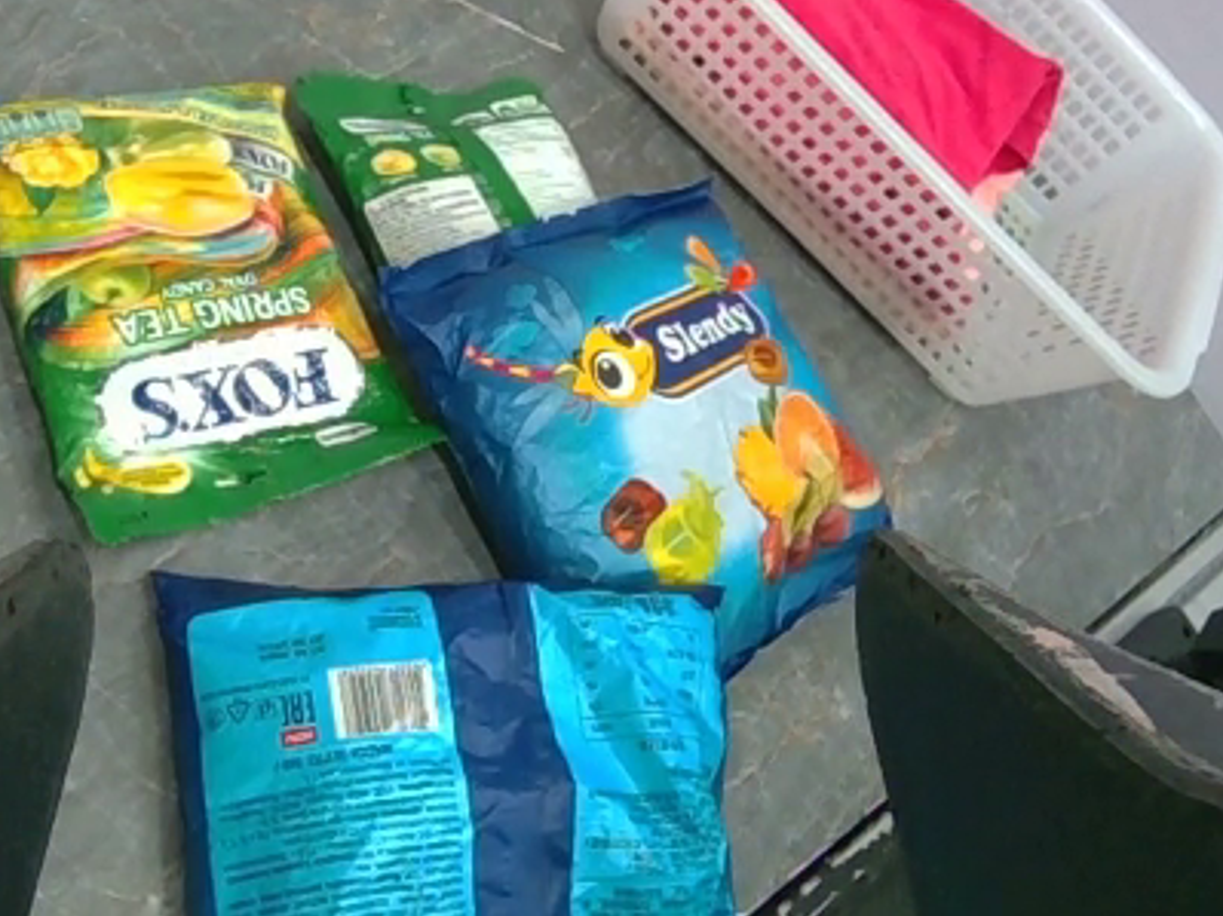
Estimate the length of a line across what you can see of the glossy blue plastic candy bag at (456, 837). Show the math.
Real size: about 16.7 cm
Opposite edges: (189, 861), (717, 815)
Size in the image = sqrt((717 - 189)^2 + (861 - 815)^2) = 530 px
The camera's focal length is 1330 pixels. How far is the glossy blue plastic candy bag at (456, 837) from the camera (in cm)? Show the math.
Distance from the camera = focal length * real size / size in the image = 1330 * 16.7 / 530 = 41.9 cm
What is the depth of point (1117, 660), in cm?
10.2
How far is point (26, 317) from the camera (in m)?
0.427
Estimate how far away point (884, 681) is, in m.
0.137
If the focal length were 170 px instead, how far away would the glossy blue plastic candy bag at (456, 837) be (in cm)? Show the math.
Distance from the camera = focal length * real size / size in the image = 170 * 16.7 / 530 = 5.4 cm
